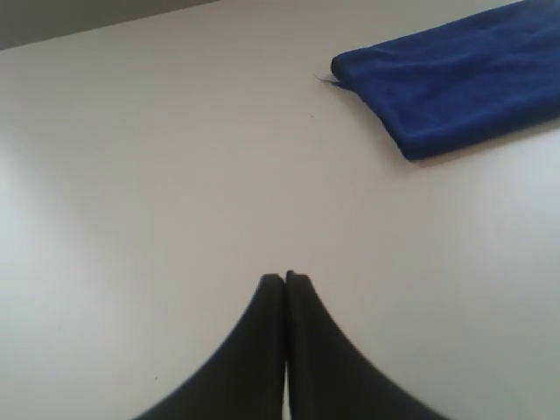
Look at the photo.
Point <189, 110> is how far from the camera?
The distance between the lens and point <189, 110> is 0.476 m.
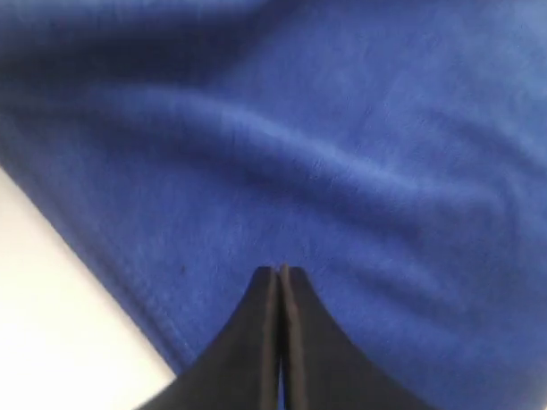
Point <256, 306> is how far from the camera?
The distance between the lens and point <256, 306> is 0.094 m.
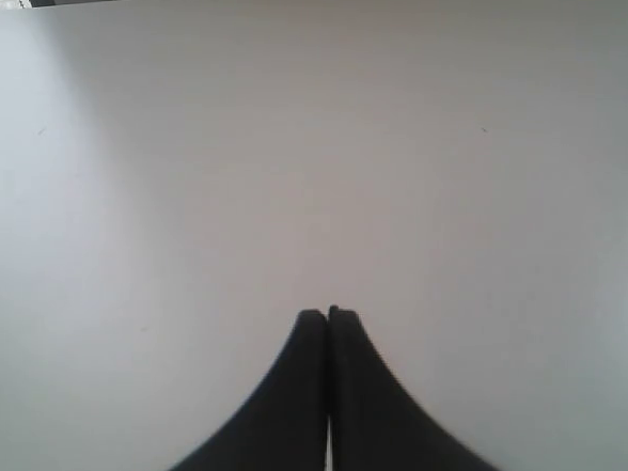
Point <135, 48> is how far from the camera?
The distance between the lens and point <135, 48> is 0.552 m.
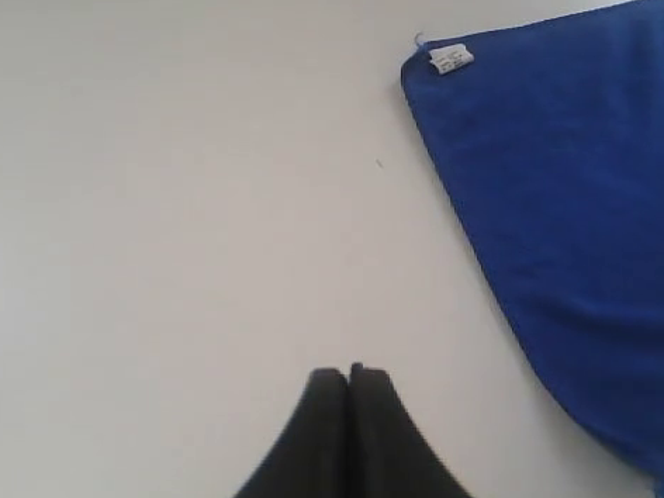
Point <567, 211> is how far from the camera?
The distance between the lens and point <567, 211> is 0.404 m.
